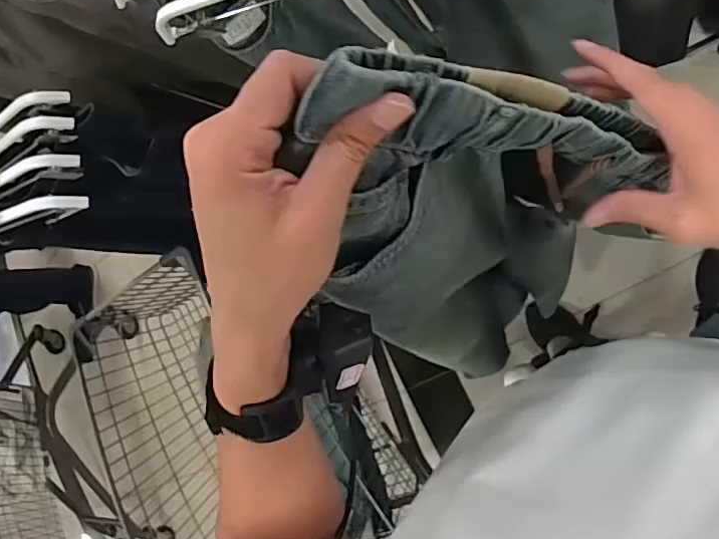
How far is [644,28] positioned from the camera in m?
1.050

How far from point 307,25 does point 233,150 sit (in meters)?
0.525

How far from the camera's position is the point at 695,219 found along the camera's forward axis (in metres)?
0.319

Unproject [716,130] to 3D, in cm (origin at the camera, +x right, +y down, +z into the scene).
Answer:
(19.8, -7.8, 29.9)

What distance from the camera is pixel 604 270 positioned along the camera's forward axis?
1384mm

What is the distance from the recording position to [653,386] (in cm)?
38.0

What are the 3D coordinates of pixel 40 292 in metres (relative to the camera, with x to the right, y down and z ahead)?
(-1.250, 0.111, 2.164)

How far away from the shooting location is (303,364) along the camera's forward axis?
1.100 feet

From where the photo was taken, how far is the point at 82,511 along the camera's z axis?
6.976ft

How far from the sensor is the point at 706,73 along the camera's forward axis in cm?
126.3

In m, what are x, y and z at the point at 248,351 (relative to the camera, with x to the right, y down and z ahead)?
(-0.053, 0.039, 0.288)

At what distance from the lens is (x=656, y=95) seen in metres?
0.317

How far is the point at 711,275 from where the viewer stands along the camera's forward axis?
4.188 ft
